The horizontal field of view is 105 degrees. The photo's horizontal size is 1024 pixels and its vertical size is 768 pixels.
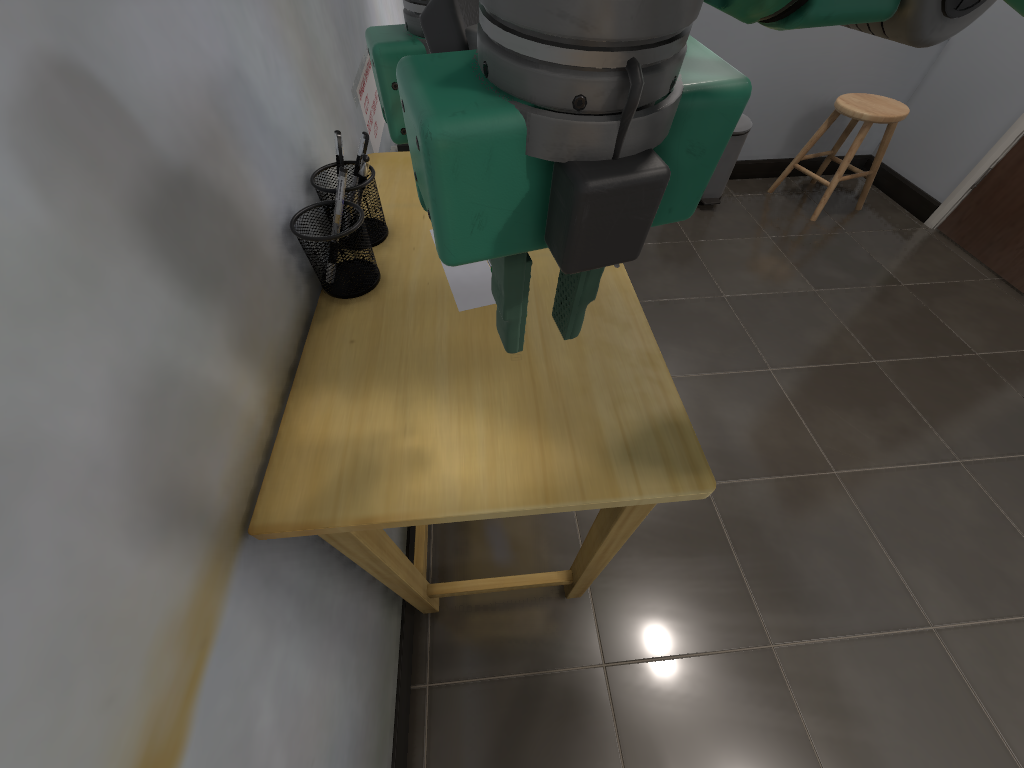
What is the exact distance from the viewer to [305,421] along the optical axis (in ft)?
1.389

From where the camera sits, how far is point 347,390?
1.470 feet

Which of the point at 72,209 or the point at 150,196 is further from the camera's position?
the point at 150,196

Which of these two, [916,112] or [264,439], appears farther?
[916,112]

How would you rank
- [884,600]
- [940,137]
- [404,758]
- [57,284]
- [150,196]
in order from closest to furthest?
[57,284], [150,196], [404,758], [884,600], [940,137]

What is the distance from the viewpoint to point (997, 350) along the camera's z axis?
4.867 feet

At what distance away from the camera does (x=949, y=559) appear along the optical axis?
103.9 centimetres

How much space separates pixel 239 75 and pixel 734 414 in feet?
4.704

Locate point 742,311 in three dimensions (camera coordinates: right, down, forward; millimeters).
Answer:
(947, -298, 1615)

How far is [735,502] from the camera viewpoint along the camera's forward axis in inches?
44.62

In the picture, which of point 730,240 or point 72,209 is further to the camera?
point 730,240

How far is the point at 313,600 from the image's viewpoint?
1.585ft

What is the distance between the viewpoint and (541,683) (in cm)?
88.5

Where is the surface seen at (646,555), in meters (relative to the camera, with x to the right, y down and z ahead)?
(0.358, 0.457, 1.047)

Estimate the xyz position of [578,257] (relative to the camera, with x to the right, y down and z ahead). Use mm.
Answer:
(23, -44, 136)

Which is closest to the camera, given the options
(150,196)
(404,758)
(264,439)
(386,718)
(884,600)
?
(150,196)

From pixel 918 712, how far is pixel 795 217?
6.762 feet

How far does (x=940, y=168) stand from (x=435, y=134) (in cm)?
296.1

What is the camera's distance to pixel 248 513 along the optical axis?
0.371m

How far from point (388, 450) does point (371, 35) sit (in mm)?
326

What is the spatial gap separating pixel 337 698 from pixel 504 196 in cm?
66.9

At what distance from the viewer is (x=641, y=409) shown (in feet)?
1.416
